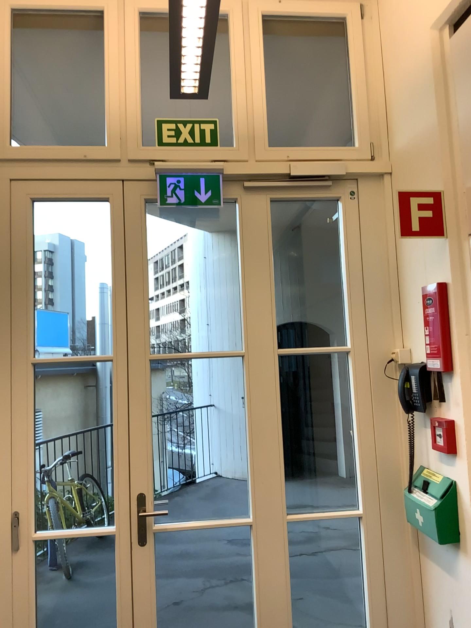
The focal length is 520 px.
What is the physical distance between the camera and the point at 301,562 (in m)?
4.22

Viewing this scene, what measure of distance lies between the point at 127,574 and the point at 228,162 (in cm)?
197

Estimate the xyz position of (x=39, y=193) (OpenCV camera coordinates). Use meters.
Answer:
(-0.93, -0.54, 2.48)

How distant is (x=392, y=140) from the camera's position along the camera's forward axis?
2.56 m

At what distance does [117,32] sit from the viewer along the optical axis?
257 cm

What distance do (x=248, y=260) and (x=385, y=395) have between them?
0.94 meters

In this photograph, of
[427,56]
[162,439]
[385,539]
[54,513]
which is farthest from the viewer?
[162,439]

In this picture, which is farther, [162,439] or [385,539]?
[162,439]

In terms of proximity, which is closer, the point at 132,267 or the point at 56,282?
the point at 132,267

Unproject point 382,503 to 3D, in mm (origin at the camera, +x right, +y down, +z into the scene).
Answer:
(710, 938, 2508)

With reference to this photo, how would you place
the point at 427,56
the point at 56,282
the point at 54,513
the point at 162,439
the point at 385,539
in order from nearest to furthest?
the point at 427,56 → the point at 385,539 → the point at 54,513 → the point at 56,282 → the point at 162,439

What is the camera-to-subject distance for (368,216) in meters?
2.63

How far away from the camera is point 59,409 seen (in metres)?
4.07

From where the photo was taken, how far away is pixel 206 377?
4.89 meters

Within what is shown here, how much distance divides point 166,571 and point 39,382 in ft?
5.92

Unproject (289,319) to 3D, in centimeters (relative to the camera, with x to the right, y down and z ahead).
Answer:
(46, 10, 442)

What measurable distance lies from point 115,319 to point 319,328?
2250 millimetres

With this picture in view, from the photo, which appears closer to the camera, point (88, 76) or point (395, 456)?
point (395, 456)

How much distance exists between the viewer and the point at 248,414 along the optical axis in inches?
98.3

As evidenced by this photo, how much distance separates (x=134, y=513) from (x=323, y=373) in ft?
7.54

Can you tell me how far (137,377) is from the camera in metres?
2.45

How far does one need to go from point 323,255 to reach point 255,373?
6.57ft

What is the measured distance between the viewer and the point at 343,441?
13.9 feet
